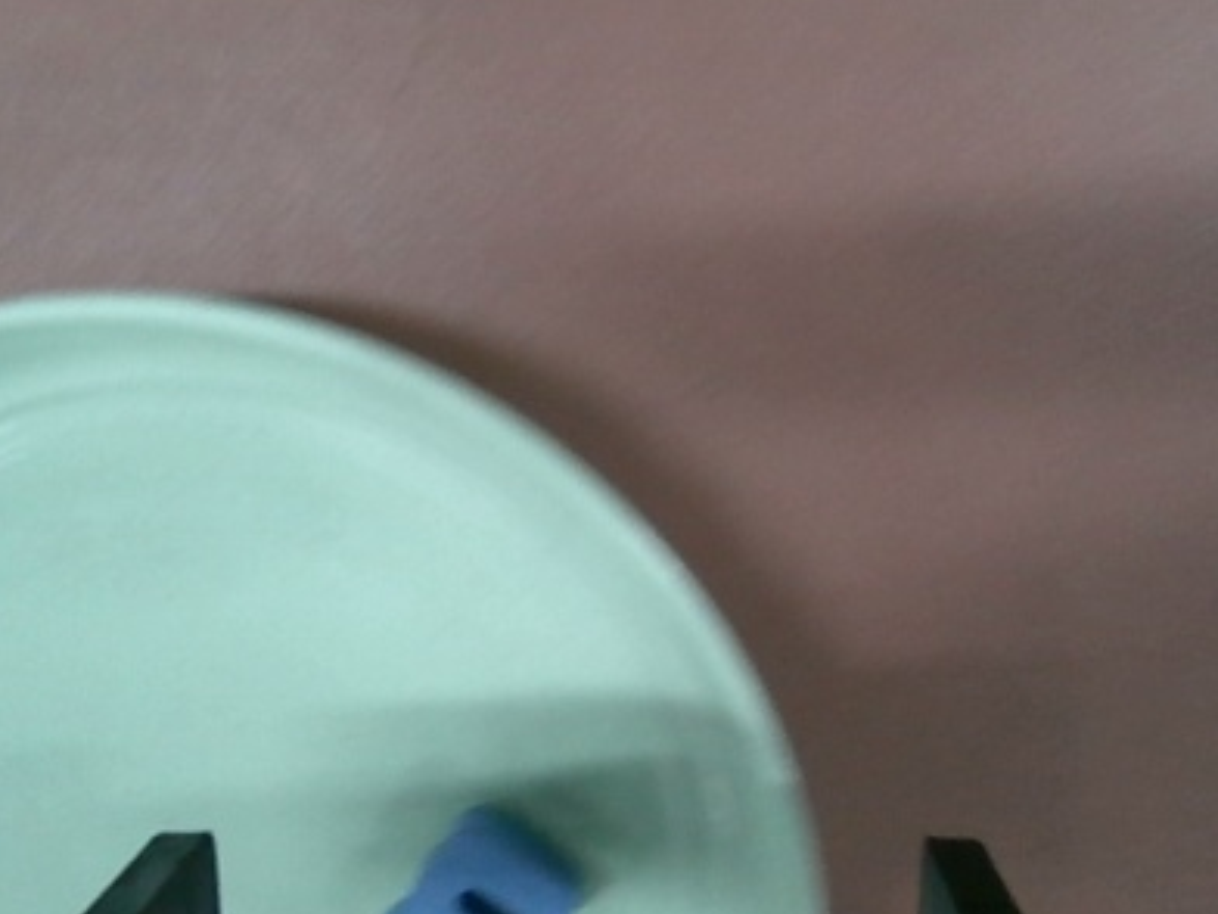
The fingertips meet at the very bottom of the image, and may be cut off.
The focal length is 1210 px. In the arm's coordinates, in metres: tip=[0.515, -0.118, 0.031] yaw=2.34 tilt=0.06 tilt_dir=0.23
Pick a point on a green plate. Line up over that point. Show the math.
Green plate: at (13, 623)
Going straight down, the gripper lands at: (588, 798)
Gap right in the image ≈ -0.095 m
Gap up in the image ≈ 0.030 m
Image right, in the arm's axes = (cos(yaw), sin(yaw)) = (cos(2.34), sin(2.34)) = (-0.696, 0.718)
Image up, in the arm's axes = (-sin(yaw), cos(yaw)) = (-0.718, -0.696)
Move = gap right * image right + gap up * image up = -0.095 * (-0.696, 0.718) + 0.030 * (-0.718, -0.696) = (0.045, -0.089) m
Goal = tip + move = (0.515, -0.118) + (0.045, -0.089) = (0.560, -0.207) m
Length of the move = sqrt(0.045^2 + (-0.089)^2) = 0.100 m
Lined up already (within 0.02 m)? 0.100 >= 0.02, so no
